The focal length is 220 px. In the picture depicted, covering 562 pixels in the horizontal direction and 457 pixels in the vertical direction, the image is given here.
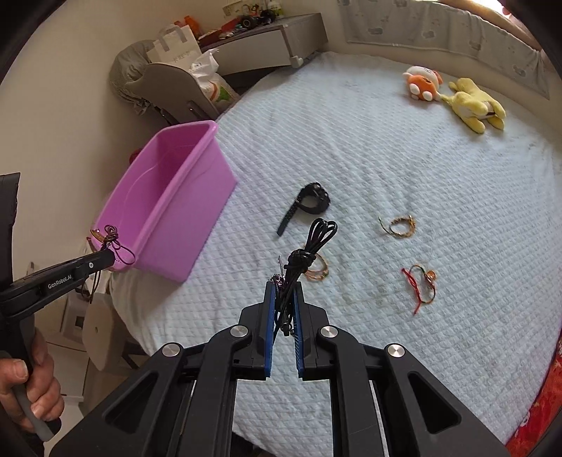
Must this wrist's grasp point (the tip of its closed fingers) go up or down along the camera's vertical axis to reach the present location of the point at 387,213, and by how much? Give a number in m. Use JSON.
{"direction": "up", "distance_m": 0.089}

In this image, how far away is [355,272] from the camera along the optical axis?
0.37m

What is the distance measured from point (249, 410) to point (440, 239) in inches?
19.43

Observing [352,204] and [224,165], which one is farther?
[224,165]

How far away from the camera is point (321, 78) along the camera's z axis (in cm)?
70.1

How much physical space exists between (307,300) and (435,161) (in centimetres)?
45.5

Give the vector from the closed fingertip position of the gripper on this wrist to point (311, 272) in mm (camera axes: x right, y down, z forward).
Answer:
(53, 25, 265)

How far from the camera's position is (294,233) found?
43.9cm

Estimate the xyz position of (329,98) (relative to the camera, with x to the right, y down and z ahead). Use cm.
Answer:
(16.4, -48.3, 61.7)

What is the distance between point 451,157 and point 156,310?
84.9 cm

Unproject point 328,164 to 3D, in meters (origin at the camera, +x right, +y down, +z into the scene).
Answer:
(0.112, -0.181, 0.492)

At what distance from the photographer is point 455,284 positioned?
300 mm

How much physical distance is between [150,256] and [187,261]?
11.4cm

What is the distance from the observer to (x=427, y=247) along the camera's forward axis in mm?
341

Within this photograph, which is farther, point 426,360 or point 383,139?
point 383,139

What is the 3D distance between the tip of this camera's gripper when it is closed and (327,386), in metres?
0.28

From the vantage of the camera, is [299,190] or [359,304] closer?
[359,304]

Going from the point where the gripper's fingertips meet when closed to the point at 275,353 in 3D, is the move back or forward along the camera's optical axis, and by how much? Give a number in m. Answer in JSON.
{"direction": "forward", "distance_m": 0.220}

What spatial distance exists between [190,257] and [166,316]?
0.521ft

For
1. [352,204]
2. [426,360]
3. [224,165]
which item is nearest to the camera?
[426,360]

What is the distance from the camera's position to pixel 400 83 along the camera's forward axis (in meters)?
0.58

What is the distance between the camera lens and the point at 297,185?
1.606 feet

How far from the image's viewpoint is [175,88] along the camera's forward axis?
652 mm

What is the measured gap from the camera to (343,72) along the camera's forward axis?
2.278 ft

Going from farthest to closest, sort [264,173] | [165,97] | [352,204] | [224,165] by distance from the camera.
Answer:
[165,97], [264,173], [224,165], [352,204]

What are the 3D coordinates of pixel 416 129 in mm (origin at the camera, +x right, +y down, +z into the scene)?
(384, -314, 470)

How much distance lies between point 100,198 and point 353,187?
1.45 m
